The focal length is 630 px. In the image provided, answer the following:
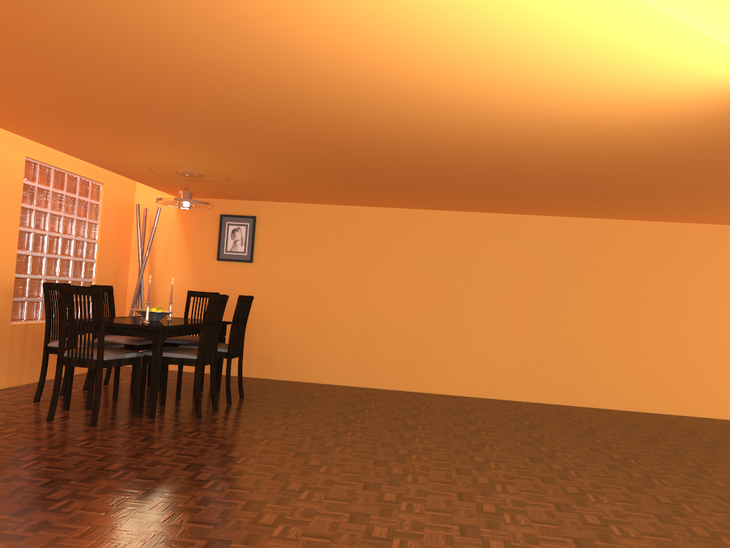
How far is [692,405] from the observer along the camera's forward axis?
5597 mm

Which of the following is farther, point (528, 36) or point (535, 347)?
point (535, 347)

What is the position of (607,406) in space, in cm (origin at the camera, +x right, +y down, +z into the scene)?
(218, 119, 569)

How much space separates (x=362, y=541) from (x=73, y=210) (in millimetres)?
4256

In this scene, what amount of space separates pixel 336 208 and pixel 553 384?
260cm

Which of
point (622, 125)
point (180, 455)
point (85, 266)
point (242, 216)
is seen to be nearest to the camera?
point (622, 125)

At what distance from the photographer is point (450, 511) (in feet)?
8.49

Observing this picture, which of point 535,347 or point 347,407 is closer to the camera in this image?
point 347,407

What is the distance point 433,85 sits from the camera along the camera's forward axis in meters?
2.53

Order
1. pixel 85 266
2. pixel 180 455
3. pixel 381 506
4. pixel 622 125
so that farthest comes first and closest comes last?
pixel 85 266
pixel 180 455
pixel 622 125
pixel 381 506

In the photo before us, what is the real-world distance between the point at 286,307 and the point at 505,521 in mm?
3873

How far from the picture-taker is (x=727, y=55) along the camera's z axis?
2.05m

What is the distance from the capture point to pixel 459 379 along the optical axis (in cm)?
586

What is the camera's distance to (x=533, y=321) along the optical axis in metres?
5.80

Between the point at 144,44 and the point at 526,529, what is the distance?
232 cm

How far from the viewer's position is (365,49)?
7.28 feet

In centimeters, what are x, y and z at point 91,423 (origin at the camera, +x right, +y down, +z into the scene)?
(-157, 86, 363)

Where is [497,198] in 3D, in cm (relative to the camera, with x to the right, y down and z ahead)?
(107, -61, 509)

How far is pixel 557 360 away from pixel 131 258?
4239 millimetres

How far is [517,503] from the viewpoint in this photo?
9.05ft

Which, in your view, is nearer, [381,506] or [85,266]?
[381,506]

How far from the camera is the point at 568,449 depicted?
12.8 feet

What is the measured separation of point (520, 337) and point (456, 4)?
4360 millimetres
